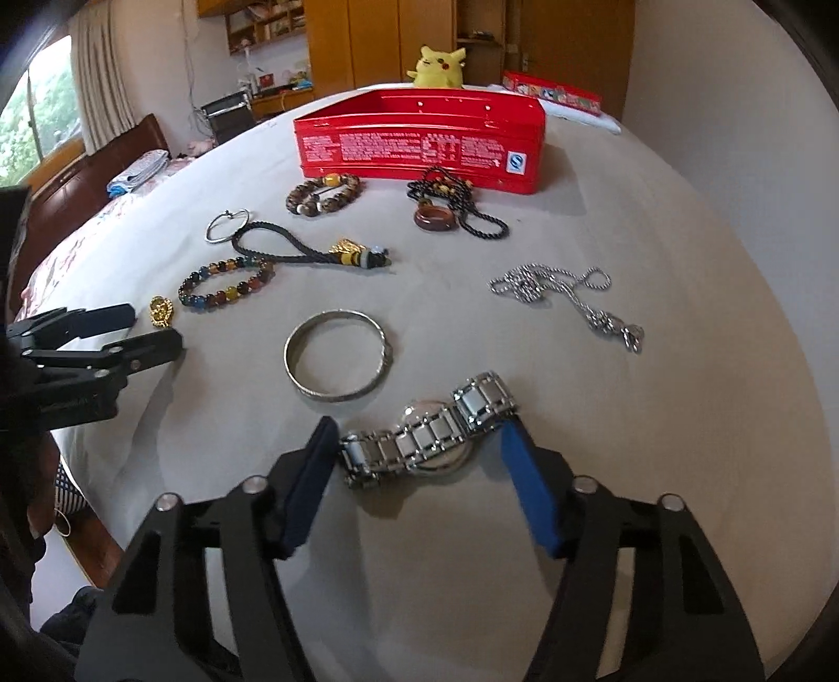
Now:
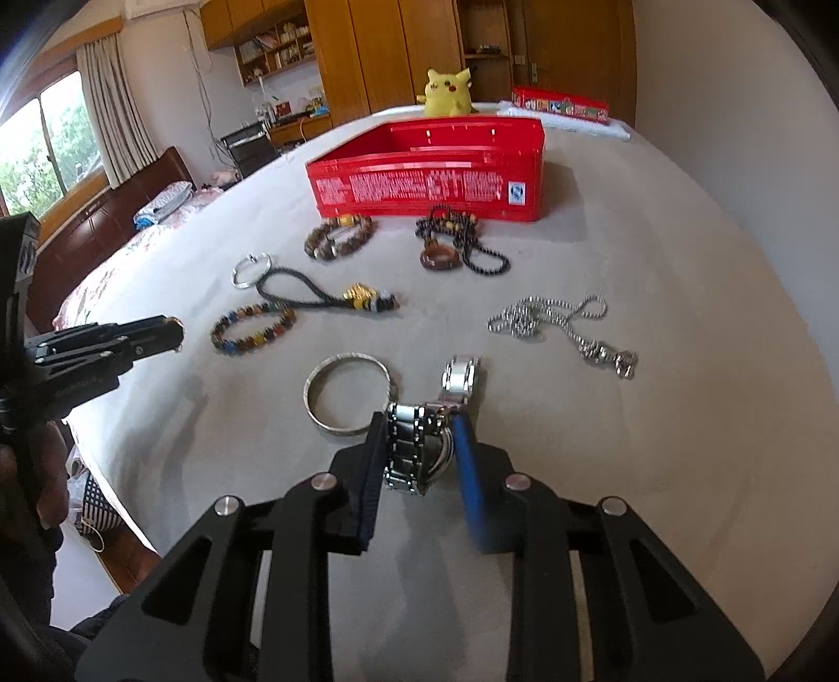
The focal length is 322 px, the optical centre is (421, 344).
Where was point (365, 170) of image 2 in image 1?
[357, 129]
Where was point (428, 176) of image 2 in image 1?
[425, 137]
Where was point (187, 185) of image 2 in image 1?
[163, 153]
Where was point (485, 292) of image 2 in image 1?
[484, 255]
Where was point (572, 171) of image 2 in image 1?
[565, 153]
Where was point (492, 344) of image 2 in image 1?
[496, 306]
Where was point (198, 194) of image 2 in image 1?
[173, 163]
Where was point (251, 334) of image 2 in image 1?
[223, 289]
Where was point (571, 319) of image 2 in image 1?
[576, 288]
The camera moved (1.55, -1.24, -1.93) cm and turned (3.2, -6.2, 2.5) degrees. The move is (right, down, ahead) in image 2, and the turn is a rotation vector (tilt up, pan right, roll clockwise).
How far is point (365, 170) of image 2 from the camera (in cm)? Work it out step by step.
In image 1: (357, 129)
Lens distortion: too large to triangulate
Depth ~ 28.0 cm
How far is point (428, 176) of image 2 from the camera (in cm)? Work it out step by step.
In image 1: (425, 137)
Lens distortion: too large to triangulate
Depth ~ 26.7 cm
